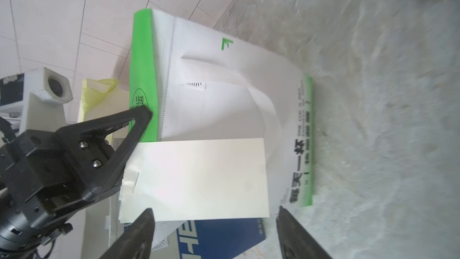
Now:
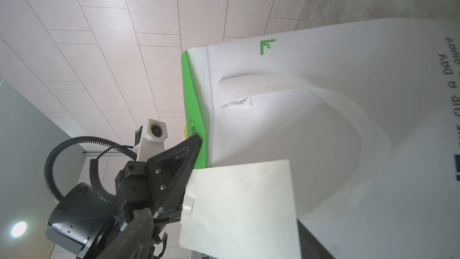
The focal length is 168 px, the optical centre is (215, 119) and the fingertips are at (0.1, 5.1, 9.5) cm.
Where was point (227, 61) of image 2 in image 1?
[193, 42]
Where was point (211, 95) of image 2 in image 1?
[168, 68]
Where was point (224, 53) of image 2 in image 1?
[191, 33]
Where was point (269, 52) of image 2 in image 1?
[227, 50]
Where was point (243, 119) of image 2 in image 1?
[195, 101]
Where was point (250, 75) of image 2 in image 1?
[213, 64]
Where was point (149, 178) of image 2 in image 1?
[67, 154]
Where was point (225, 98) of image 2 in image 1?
[188, 77]
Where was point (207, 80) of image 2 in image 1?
[168, 53]
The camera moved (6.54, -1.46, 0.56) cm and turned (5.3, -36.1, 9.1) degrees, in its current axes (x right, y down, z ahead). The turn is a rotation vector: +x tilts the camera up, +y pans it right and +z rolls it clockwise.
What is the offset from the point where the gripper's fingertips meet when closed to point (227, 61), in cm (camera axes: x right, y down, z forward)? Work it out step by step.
Same point in image 1: (193, 42)
Lens distortion: small
Corrected for the turn = (193, 42) rotated by (-5.3, 36.1, -9.1) degrees = (292, 49)
Parallax in x = 292 - 227 = 65 px
Pixels from centre = 292 - 215 = 77 px
Depth = (focal length * move right - pixels from centre * move ahead) / parallax = (168 * 6.54 - 77 * 0.56) / 65 = (1098.72 - 43.12) / 65 = 1055.6 / 65 = 16.2 cm
Right of the camera ≈ 1.2 cm
Down from the camera ≈ -5.3 cm
Offset = (right, down, depth) - fingertips = (1.2, -5.3, 16.2) - (0.1, 5.1, 9.5) = (1.1, -10.4, 6.7) cm
Between the fingers? no
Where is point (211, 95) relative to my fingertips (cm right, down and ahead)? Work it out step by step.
Same point in image 1: (168, 68)
Lens distortion: small
Corrected for the turn = (168, 68) rotated by (-5.3, 36.1, -9.1) degrees = (271, 84)
Parallax in x = 271 - 211 = 60 px
Pixels from centre = 271 - 215 = 56 px
Depth = (focal length * move right - pixels from centre * move ahead) / parallax = (168 * 6.54 - 56 * 0.56) / 60 = (1098.72 - 31.36) / 60 = 1067.36 / 60 = 17.8 cm
Right of the camera = (x - centre x) * depth / focal length = (211 - 215) * 17.8 / 168 = -0.4 cm
Down from the camera = (y - centre y) * depth / focal length = (95 - 119) * 17.8 / 168 = -2.5 cm
Offset = (right, down, depth) - fingertips = (-0.4, -2.5, 17.8) - (0.1, 5.1, 9.5) = (-0.5, -7.6, 8.3) cm
Between the fingers? no
